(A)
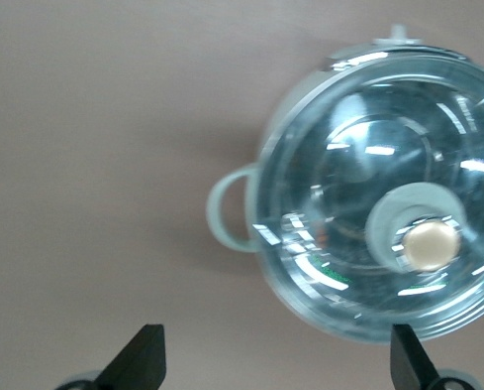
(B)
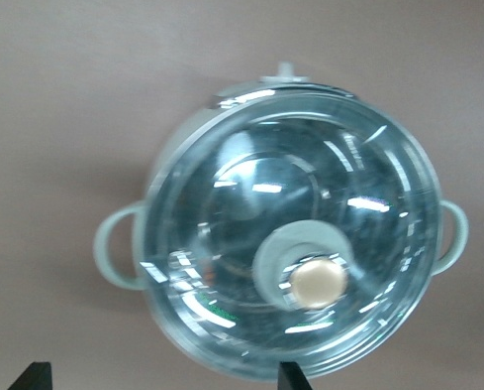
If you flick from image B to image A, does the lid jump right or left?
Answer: right
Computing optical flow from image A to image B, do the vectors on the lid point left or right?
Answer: left
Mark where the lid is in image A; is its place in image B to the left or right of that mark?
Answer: left
